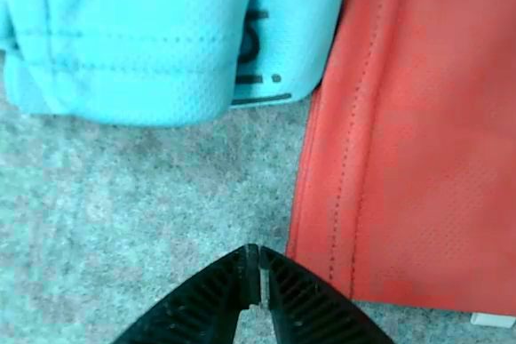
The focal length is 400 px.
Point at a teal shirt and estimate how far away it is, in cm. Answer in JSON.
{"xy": [160, 44], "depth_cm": 8.7}
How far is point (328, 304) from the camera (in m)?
0.097
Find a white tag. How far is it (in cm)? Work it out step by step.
Location: (493, 320)
Edge pixels: (470, 318), (514, 322)
Size in pixels = √((514 - 470)² + (322 - 318)²) = 44 px
Real size ≈ 1.5 cm
Depth = focal length · real size / size in pixels = 400 · 1.5 / 44 = 13.6 cm
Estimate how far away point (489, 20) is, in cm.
11.6
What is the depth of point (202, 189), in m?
0.128
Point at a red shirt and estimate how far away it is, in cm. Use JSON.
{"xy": [445, 142], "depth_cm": 12.2}
